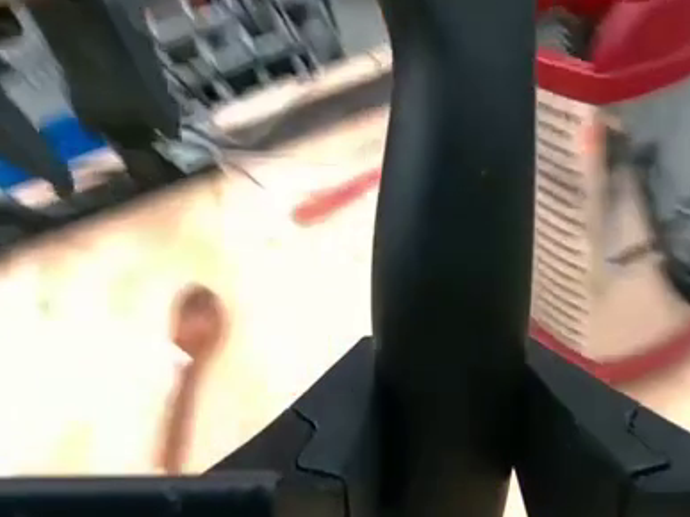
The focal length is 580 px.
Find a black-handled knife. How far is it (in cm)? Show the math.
Pixel: (455, 204)
Opposite edges: (373, 254), (532, 254)
Size in the image = 532 − 373 = 159 px
True size ≈ 2.3 cm
Depth = focal length × true size ÷ size in the image = 580 × 2.3 ÷ 159 = 8.4 cm
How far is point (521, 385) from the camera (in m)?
0.09
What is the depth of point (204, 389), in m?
0.44
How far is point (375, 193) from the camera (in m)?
0.60
